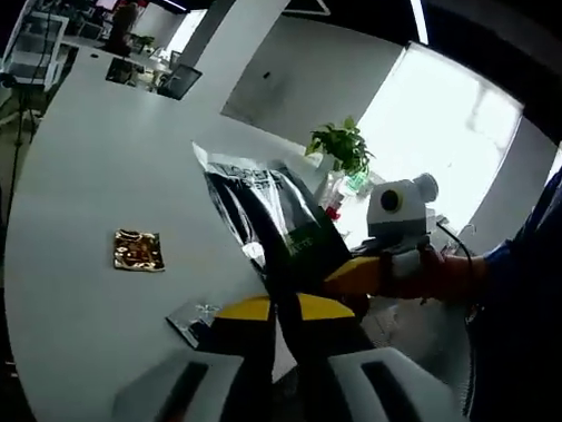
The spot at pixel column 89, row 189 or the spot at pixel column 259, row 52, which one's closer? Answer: spot at pixel column 89, row 189
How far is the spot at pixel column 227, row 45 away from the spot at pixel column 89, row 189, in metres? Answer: 3.0
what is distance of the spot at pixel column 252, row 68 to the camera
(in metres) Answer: 3.5
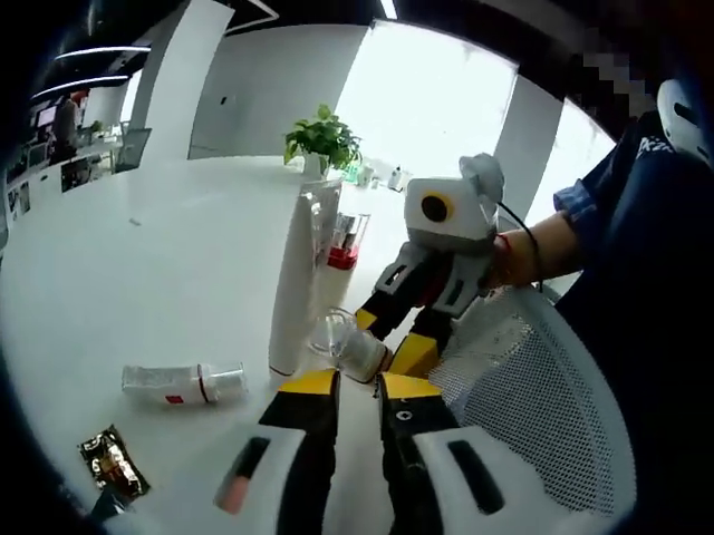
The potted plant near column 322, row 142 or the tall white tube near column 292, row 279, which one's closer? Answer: tall white tube
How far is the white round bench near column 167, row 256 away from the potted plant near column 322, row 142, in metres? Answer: 0.9
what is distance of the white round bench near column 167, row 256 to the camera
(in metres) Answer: 0.3
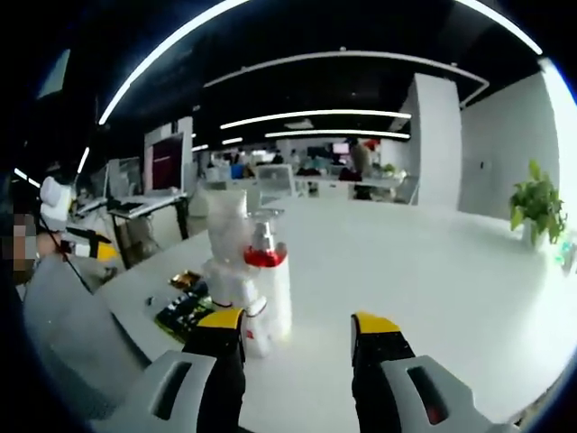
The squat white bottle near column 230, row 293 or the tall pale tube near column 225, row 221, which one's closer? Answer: squat white bottle
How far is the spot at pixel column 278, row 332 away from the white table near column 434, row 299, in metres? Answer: 0.3
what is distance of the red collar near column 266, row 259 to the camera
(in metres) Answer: 0.2
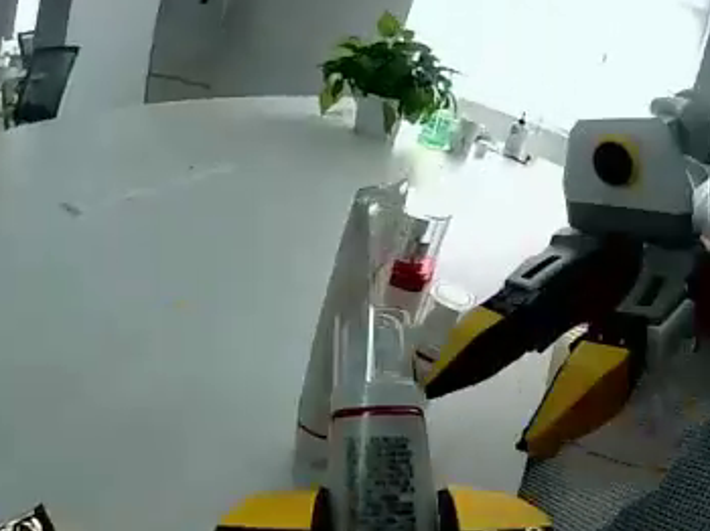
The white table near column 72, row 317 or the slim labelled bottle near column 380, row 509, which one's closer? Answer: slim labelled bottle
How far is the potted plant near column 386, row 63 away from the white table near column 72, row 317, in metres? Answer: 1.0
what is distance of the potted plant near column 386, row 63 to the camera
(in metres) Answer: 1.1
